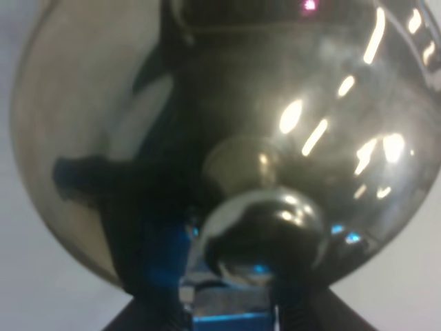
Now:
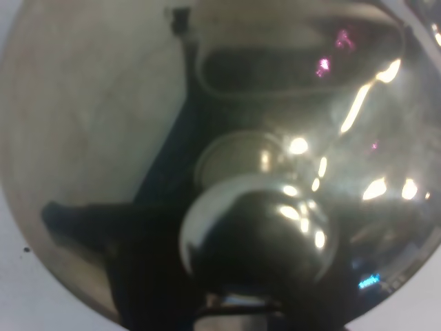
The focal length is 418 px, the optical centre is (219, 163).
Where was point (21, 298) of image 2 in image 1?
out of view
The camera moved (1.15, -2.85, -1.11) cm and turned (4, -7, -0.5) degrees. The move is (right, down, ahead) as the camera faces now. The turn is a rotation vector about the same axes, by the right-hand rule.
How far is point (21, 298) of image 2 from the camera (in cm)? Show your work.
Match in image 1: out of view, so can't triangulate
Depth ≈ 19.7 cm
